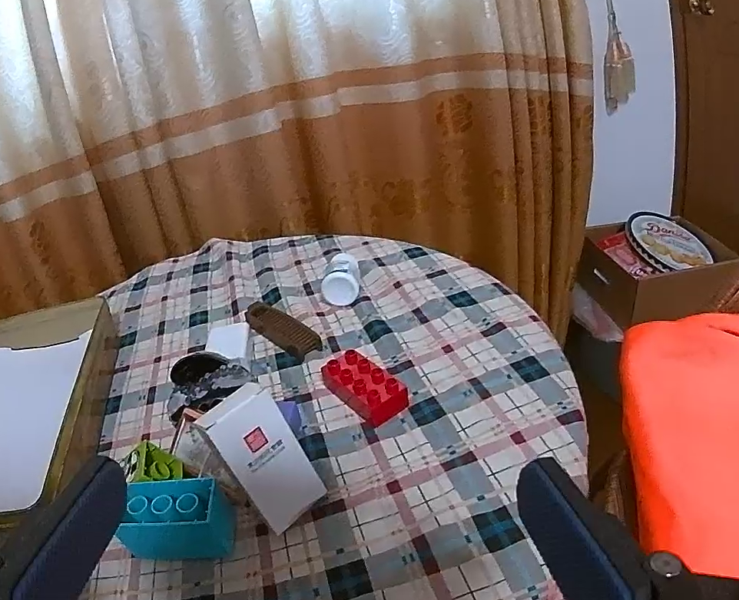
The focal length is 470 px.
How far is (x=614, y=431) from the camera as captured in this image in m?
0.97

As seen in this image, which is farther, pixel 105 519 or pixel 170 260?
pixel 170 260

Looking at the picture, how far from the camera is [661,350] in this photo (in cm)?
46.4

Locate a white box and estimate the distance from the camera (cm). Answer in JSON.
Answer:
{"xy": [270, 459], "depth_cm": 23.5}

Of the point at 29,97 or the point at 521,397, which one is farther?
the point at 29,97

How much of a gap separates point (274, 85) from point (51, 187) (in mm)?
415

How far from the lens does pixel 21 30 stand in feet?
1.65

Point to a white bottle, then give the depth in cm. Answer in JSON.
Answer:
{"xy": [341, 279], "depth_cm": 43.5}

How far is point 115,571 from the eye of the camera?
8.50 inches

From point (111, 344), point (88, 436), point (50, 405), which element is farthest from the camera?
point (111, 344)

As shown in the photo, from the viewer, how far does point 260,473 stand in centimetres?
23.0

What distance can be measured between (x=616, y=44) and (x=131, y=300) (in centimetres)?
113.3

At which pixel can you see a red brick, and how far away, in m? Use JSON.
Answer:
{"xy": [366, 387], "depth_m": 0.318}

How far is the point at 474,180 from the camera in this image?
90.3 centimetres

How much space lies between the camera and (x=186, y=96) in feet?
2.06

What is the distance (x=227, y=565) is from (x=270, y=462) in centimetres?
6.7

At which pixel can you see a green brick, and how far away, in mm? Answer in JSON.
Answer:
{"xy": [155, 467], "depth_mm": 256}

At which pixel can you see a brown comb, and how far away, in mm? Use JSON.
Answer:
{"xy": [286, 331], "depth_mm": 406}

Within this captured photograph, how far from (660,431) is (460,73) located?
0.70 m

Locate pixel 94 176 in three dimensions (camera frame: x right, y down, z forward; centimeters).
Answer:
(-44.1, -20.9, 65.5)

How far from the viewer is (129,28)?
21.82 inches

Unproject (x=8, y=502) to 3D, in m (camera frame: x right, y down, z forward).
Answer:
(-0.261, 0.147, 0.246)

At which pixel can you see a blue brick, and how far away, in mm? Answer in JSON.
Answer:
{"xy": [178, 517], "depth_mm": 221}
